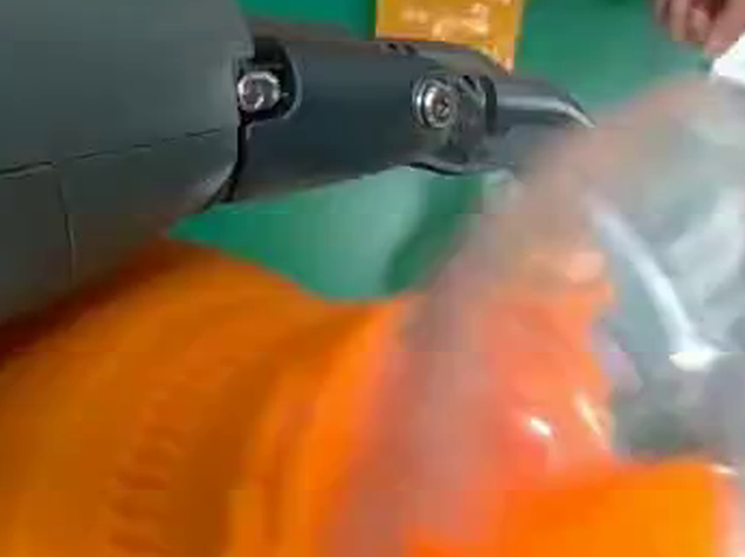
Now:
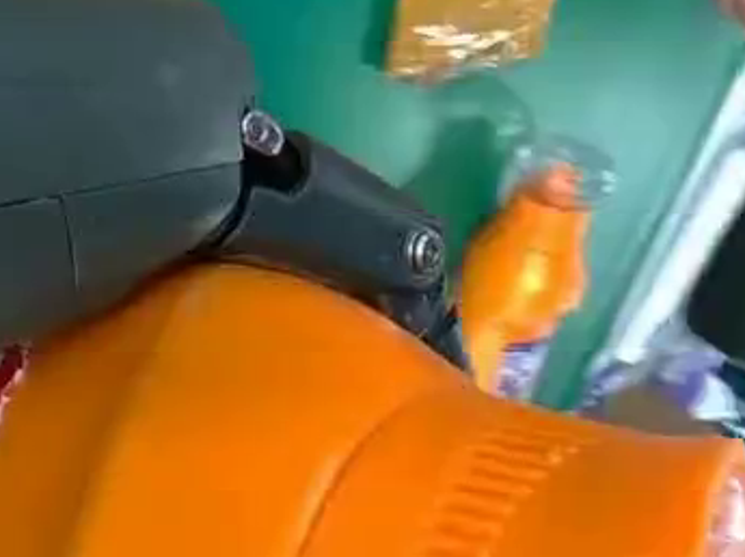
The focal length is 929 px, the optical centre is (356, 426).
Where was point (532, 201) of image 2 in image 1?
hidden
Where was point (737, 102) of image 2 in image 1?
hidden
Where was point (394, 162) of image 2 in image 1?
[394, 220]
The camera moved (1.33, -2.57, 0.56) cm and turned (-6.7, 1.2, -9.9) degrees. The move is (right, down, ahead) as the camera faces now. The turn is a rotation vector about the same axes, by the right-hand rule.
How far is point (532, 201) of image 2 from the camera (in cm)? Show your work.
Same point in image 1: hidden, so can't triangulate
Estimated depth ≈ 51.1 cm
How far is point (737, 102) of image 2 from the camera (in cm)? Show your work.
Same point in image 1: hidden, so can't triangulate
Estimated depth ≈ 68.9 cm
